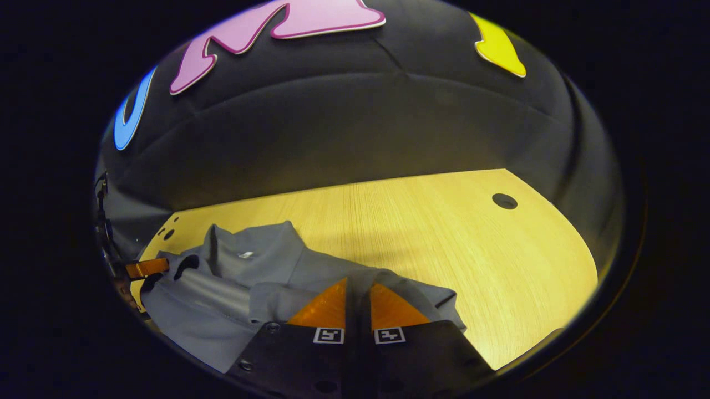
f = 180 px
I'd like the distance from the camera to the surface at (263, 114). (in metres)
0.204 m
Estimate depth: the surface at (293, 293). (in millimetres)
152 mm
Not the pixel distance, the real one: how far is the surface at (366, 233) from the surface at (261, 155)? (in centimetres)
22.6 cm
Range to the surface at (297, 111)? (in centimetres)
21.2 cm
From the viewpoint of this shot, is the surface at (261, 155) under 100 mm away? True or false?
false
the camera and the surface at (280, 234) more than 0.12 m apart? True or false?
true
